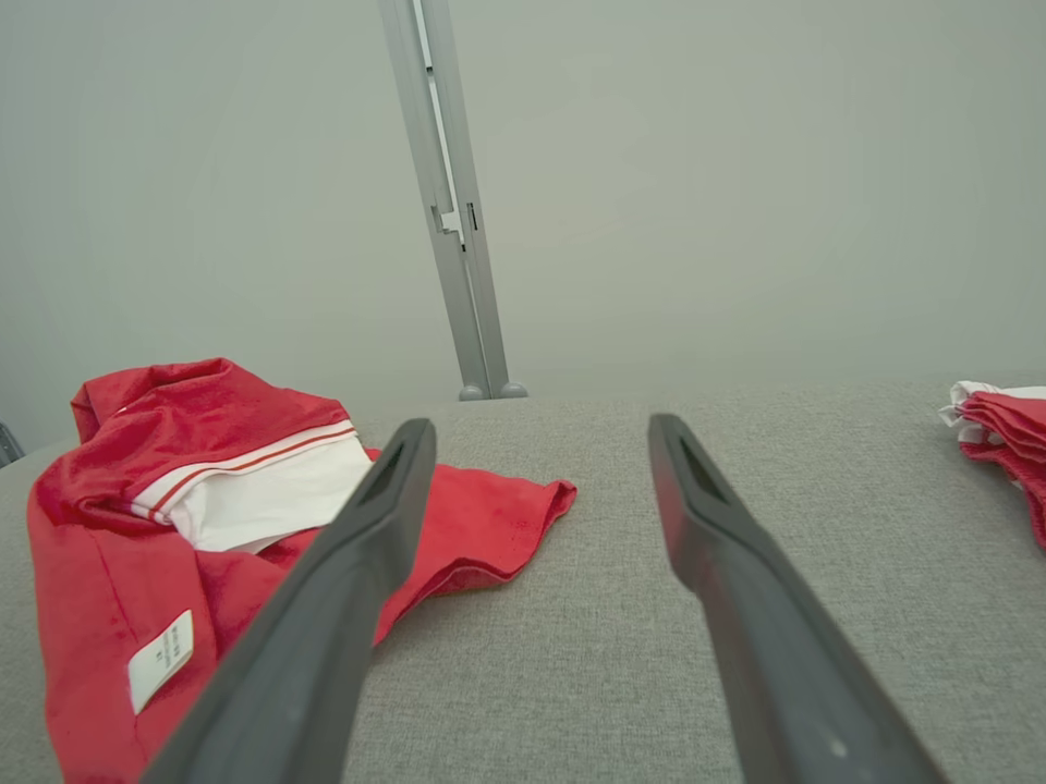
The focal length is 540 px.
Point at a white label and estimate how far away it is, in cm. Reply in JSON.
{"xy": [166, 654], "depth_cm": 20.9}
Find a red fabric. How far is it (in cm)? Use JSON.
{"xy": [175, 415], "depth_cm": 36.0}
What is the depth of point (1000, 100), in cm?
54.9
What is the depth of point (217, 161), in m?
0.728
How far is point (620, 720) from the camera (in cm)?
20.5
